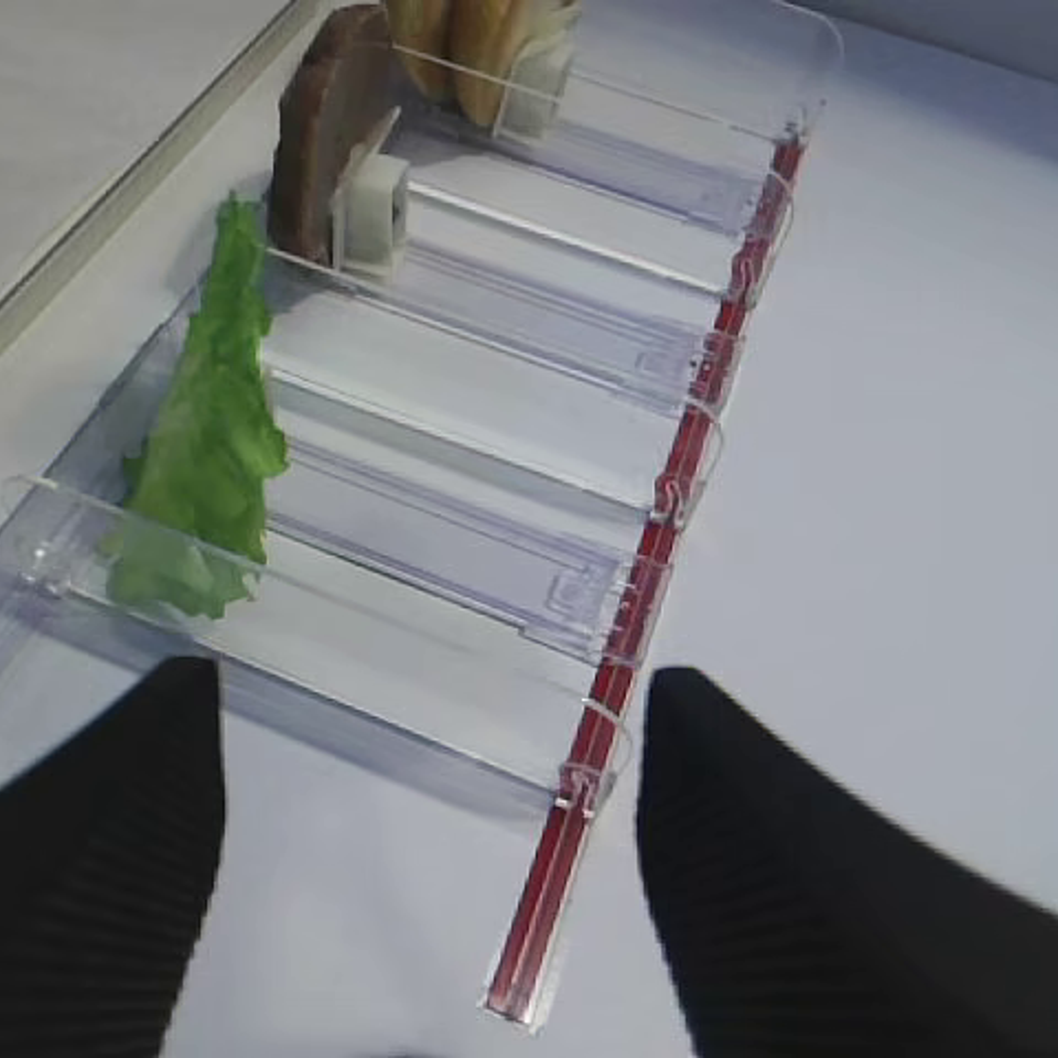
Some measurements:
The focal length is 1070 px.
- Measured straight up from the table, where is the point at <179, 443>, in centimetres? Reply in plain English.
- Measured up from the table, the point at <179, 443> is at 5.6 centimeters.
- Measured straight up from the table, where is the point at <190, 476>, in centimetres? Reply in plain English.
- The point at <190, 476> is 5.3 centimeters above the table.
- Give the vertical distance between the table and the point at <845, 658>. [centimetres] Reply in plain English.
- The point at <845, 658> is 0.0 centimeters above the table.
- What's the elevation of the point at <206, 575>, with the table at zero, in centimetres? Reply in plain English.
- The point at <206, 575> is 3.3 centimeters above the table.
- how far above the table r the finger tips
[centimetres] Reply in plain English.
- The fingertips are 17.2 centimeters off the table.
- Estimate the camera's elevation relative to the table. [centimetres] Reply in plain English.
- The camera is 28.5 centimeters above the table.
